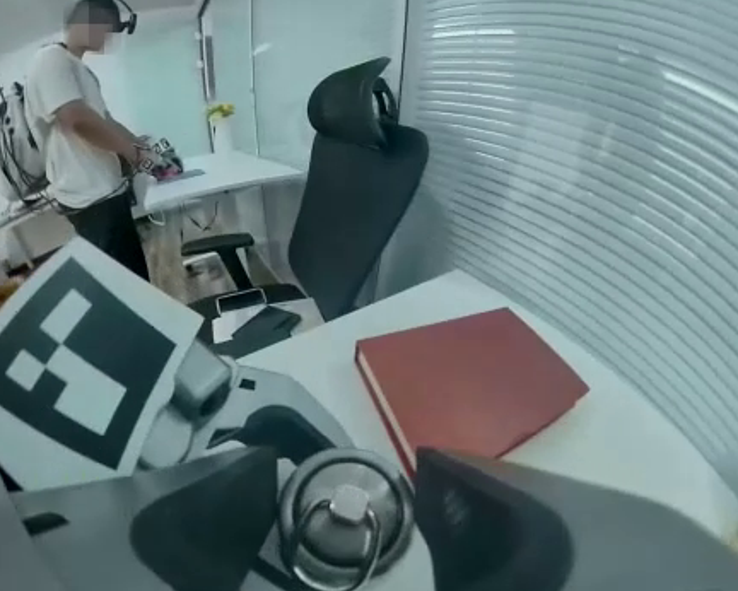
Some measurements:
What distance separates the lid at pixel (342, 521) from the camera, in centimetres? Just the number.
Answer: 6.7
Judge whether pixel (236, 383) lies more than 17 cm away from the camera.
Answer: No.
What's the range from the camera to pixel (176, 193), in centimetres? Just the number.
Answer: 71.5
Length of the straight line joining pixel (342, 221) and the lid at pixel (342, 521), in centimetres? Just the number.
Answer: 56.3
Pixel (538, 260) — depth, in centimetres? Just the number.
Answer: 43.4
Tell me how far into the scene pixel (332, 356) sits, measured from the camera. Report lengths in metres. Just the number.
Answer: 0.312
